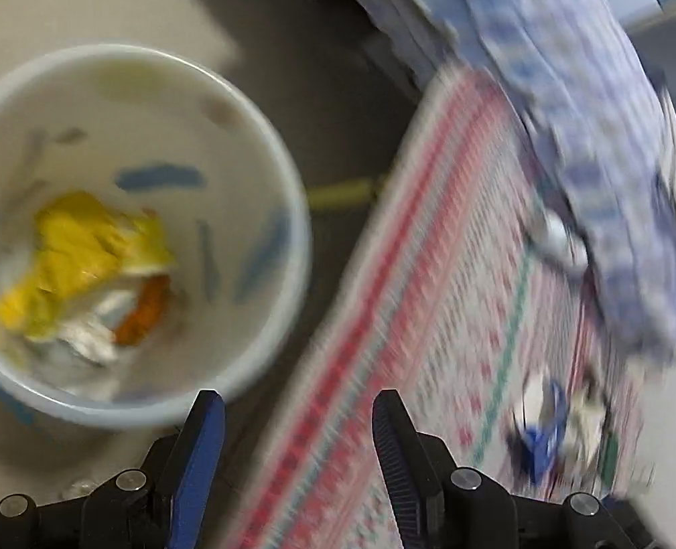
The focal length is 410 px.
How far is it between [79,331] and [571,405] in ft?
1.526

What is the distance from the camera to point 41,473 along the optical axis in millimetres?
322

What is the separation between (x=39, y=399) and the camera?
12.2 cm

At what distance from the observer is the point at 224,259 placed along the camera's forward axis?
0.873ft

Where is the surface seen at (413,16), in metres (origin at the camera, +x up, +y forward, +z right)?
(0.307, 0.415, 0.095)

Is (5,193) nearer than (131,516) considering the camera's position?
No

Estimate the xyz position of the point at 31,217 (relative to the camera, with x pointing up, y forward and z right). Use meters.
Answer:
(0.044, 0.235, -0.219)

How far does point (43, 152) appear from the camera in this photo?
0.662 ft

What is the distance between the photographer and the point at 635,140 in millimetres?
371

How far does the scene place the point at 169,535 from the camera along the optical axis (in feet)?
0.195

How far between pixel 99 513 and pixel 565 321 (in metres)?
0.478

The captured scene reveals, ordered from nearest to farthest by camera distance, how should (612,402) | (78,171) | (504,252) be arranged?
1. (78,171)
2. (504,252)
3. (612,402)

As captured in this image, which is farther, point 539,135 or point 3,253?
point 539,135

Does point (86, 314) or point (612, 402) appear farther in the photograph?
point (612, 402)

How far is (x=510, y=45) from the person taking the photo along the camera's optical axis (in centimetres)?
36.4

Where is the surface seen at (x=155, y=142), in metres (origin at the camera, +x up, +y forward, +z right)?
(0.088, 0.240, -0.117)

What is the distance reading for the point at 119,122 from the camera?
215 mm

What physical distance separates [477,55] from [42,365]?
0.499 metres

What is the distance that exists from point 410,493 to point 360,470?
13.7 centimetres

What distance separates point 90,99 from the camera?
183mm

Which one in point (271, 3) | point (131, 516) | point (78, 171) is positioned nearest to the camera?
point (131, 516)

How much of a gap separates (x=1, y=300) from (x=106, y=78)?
5.39 inches

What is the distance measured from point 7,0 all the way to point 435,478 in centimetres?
73.1
